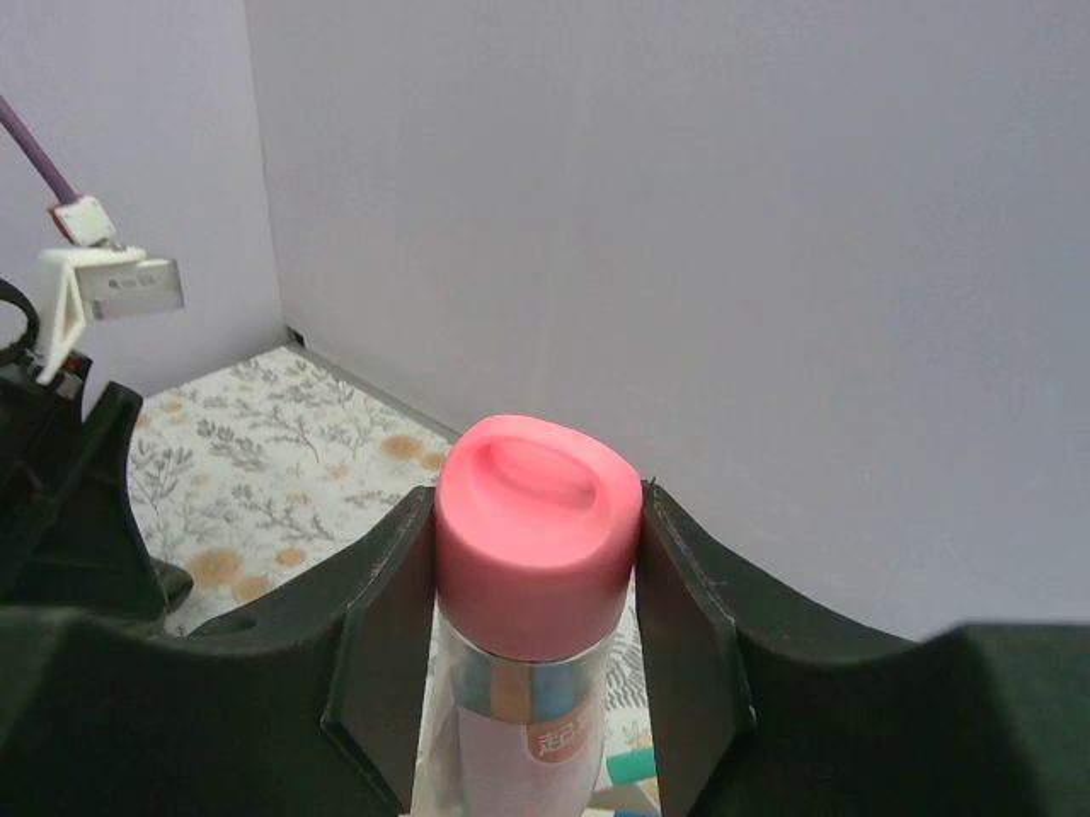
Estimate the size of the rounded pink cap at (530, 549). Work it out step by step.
Physical size ≈ 4.6 cm
Opposite edges: (513, 657), (552, 423)
Apparent size = √((552 − 513)² + (657 − 423)²) = 237 px
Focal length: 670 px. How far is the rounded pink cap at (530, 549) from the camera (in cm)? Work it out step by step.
Distance from the camera = focal length × physical size / apparent size = 670 × 4.6 / 237 = 13.0 cm
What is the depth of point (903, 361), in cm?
42.7
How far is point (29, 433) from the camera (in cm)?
26.7
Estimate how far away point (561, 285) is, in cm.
55.9
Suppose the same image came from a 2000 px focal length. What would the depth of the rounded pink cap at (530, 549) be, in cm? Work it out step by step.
Distance from the camera = focal length × physical size / apparent size = 2000 × 4.6 / 237 = 38.8 cm
